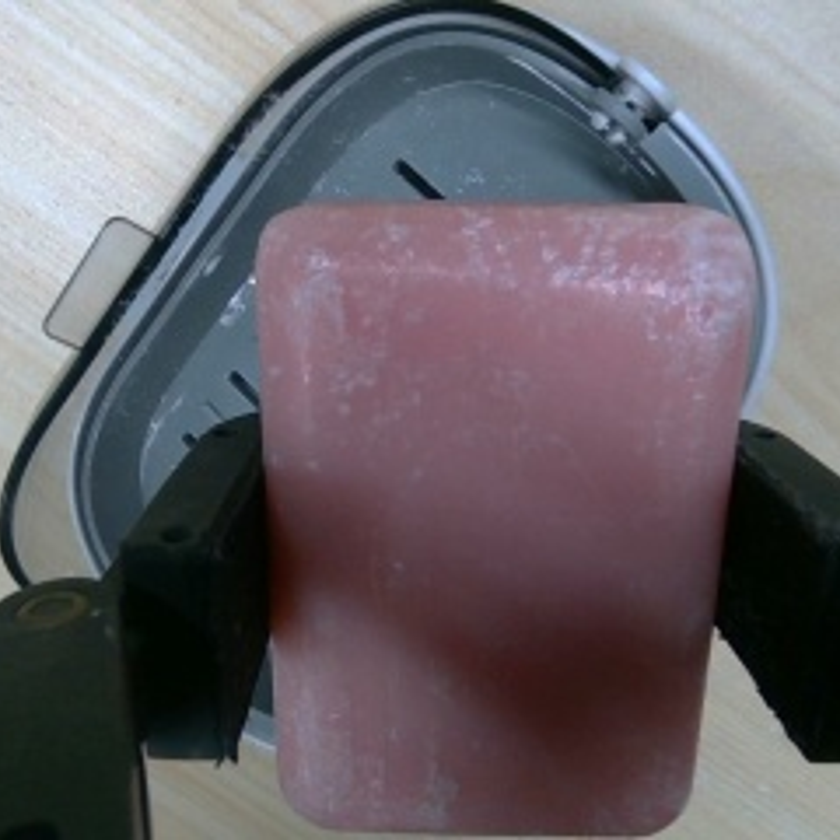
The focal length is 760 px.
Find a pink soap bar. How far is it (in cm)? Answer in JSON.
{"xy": [505, 344], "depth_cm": 6.5}
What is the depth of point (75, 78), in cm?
15.3
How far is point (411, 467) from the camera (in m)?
0.07
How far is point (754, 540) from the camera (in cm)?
8.0
